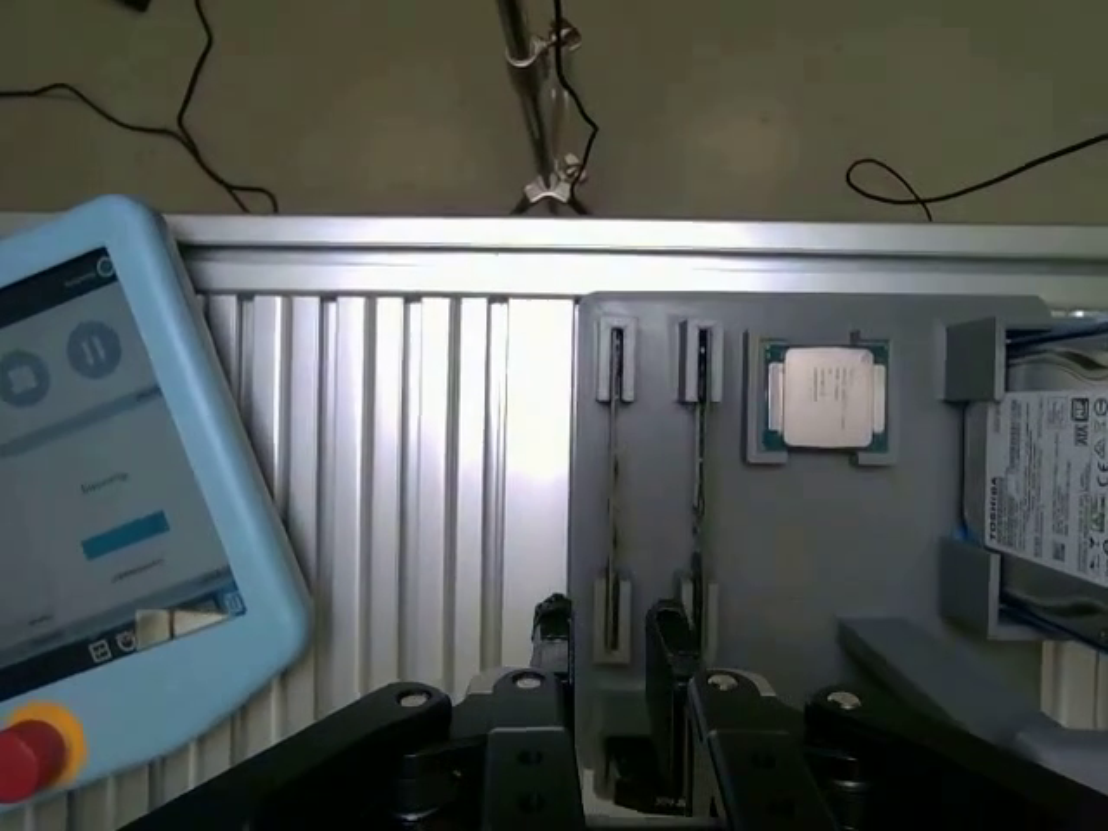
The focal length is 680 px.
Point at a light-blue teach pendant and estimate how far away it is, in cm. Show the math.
Position in the image: (104, 520)
Edge pixels: (155, 213), (155, 759)
Size in pixels = 759 - 213 = 546 px
True size ≈ 22.8 cm
Distance = focal length × true size / size in pixels = 680 × 22.8 / 546 = 28.4 cm
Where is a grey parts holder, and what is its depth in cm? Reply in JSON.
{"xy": [797, 572], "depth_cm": 29.8}
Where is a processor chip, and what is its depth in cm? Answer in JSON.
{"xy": [828, 399], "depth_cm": 28.5}
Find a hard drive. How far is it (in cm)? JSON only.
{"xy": [1048, 476], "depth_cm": 23.5}
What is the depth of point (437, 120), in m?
1.171
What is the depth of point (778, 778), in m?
0.078
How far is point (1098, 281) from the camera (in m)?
0.301
